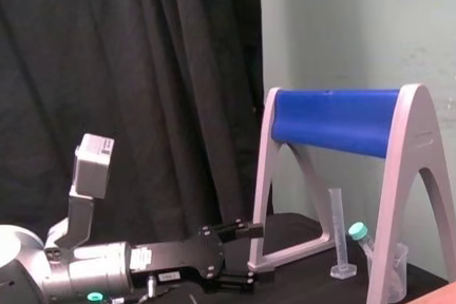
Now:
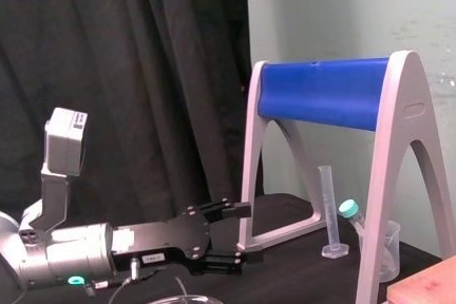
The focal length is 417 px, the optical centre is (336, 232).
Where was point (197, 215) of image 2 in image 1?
[212, 236]
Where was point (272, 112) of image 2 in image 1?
[286, 136]
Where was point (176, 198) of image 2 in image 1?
[187, 215]
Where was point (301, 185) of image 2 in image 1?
[310, 205]
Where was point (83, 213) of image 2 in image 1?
[97, 229]
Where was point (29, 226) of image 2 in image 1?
[54, 244]
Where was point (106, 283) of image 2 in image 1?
[122, 299]
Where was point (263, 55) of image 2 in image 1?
[275, 80]
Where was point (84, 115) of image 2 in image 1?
[111, 141]
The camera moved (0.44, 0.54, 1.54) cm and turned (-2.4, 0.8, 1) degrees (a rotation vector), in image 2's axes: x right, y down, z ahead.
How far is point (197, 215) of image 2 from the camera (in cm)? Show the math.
In image 1: (212, 236)
Lens distortion: small
Without the rotation = (212, 236) rotated by (2.4, -0.8, -1) degrees = (206, 221)
Disparity in x = 206 - 197 = 9 px, too small to triangulate
Estimated depth ≈ 45.8 cm
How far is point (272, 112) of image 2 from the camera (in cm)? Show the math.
In image 1: (286, 136)
Lens distortion: small
Without the rotation = (286, 136) rotated by (2.4, -0.8, -1) degrees = (278, 118)
Disparity in x = 278 - 272 = 6 px, too small to triangulate
Estimated depth ≈ 56.3 cm
